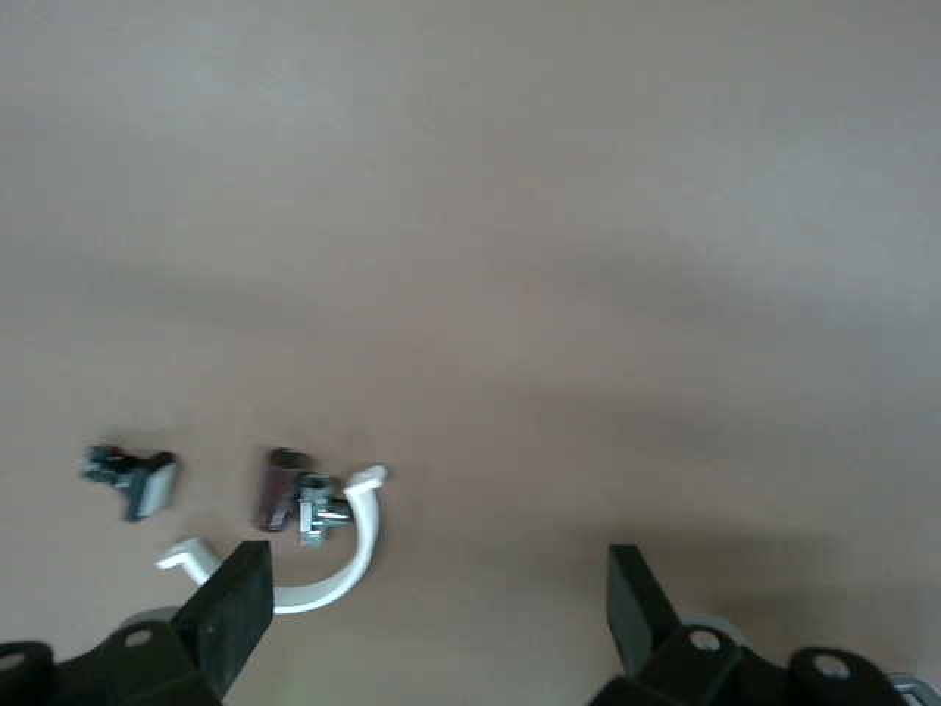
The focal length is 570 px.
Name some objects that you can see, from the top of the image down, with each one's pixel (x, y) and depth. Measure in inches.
silver metal connector: [319, 509], 17.6 in
white curved plastic hook: [196, 559], 18.1 in

